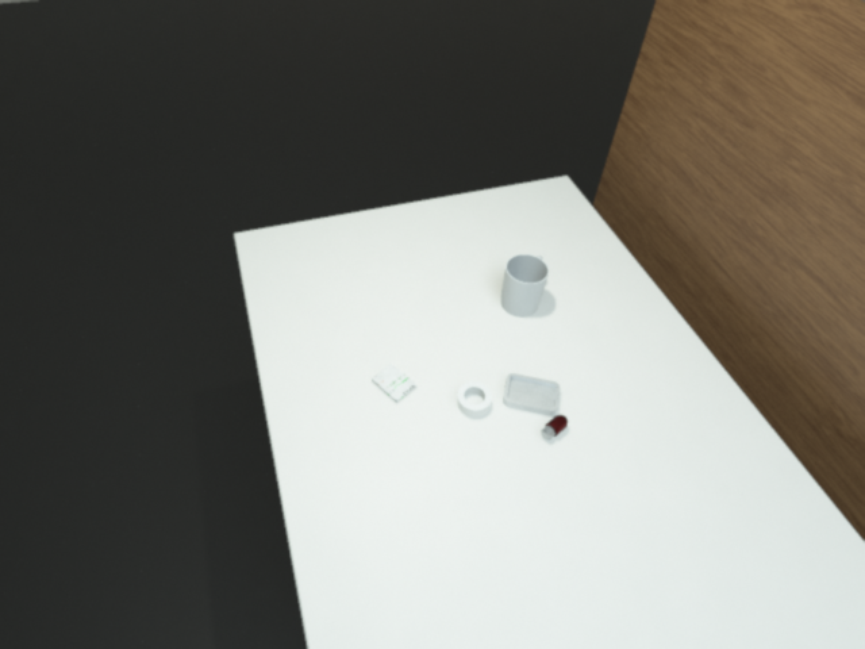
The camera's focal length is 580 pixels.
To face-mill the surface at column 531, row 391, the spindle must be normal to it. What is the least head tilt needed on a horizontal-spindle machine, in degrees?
90 deg

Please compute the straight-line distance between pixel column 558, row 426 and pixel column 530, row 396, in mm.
69 mm

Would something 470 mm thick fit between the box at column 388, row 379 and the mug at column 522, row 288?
No

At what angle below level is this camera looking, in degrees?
49 deg

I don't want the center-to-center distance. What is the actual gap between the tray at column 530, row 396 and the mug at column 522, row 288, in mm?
128 mm

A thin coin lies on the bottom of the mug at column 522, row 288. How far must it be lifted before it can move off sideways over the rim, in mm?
77 mm

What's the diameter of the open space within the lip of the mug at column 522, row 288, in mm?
67 mm

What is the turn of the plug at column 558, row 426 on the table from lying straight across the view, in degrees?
41 deg

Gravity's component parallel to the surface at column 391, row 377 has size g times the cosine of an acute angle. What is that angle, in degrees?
90 deg

